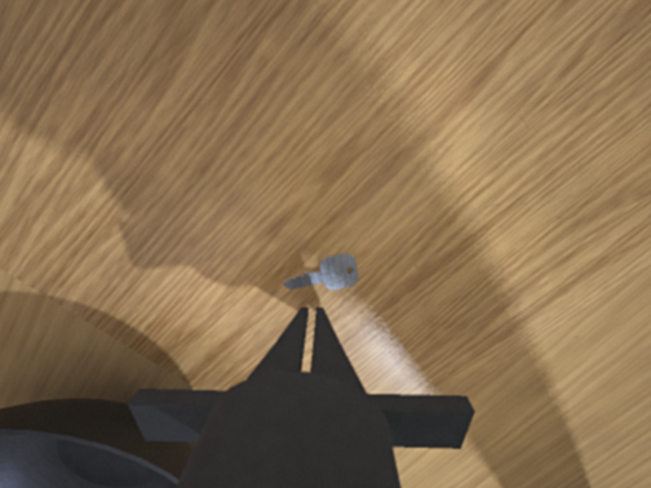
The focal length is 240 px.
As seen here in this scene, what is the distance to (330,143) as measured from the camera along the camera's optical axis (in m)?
0.11

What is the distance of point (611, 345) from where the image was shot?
0.530 ft

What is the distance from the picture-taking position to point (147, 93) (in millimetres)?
101

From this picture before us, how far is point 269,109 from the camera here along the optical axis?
10.5 centimetres

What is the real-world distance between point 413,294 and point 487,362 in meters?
0.08

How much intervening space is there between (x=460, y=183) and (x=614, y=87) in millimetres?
80

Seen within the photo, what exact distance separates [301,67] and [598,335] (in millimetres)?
242

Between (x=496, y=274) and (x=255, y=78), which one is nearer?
(x=255, y=78)

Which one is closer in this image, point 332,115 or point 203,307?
point 332,115

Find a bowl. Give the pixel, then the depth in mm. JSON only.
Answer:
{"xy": [76, 461], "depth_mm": 156}

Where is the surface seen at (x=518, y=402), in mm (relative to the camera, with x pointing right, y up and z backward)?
(141, -115, -172)

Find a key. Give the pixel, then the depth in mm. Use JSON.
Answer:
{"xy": [328, 274], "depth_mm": 128}

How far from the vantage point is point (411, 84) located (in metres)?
0.11

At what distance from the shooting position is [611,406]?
180mm

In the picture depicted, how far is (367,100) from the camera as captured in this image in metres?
0.11

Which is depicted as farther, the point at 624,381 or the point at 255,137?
the point at 624,381

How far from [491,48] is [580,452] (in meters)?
0.31

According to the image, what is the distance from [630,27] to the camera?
105 mm

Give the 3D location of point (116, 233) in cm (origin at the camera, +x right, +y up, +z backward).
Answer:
(-10.4, 0.6, -11.7)
